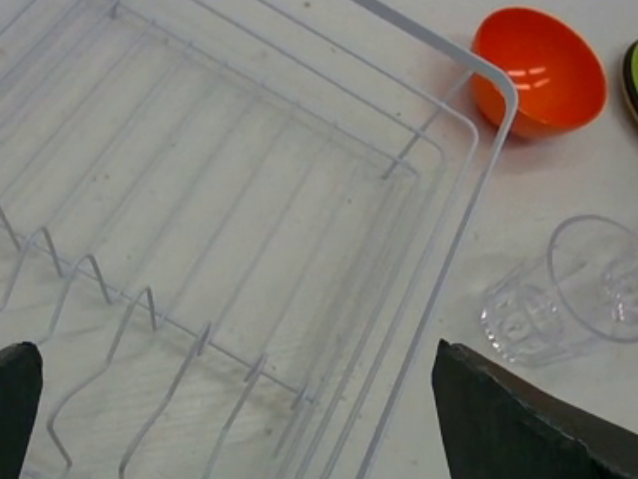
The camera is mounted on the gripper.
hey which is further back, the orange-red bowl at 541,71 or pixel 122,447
the orange-red bowl at 541,71

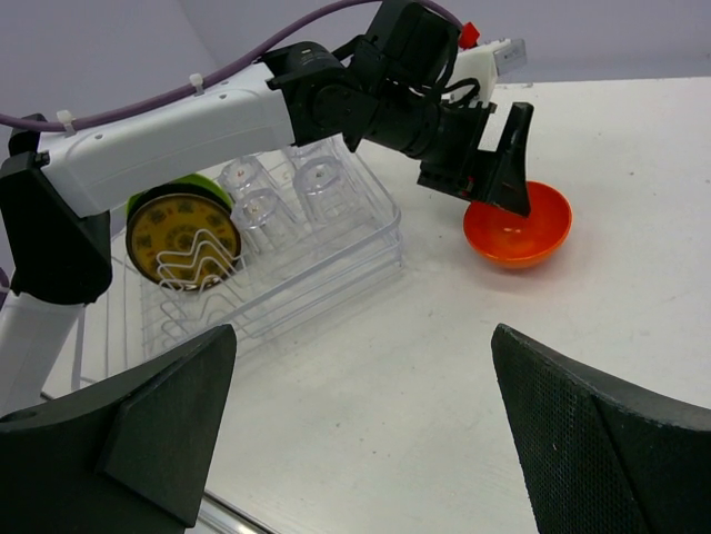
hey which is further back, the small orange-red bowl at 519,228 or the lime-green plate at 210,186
the lime-green plate

